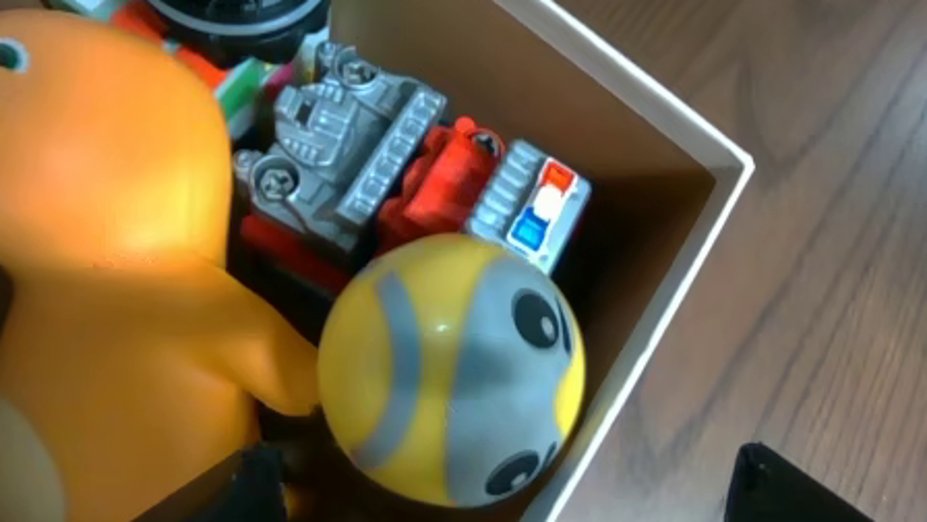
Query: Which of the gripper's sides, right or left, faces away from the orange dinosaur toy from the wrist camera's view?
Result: right
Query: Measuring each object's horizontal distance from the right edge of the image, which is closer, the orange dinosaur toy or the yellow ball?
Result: the yellow ball
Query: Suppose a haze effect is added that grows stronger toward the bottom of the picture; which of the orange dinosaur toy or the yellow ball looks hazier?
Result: the yellow ball
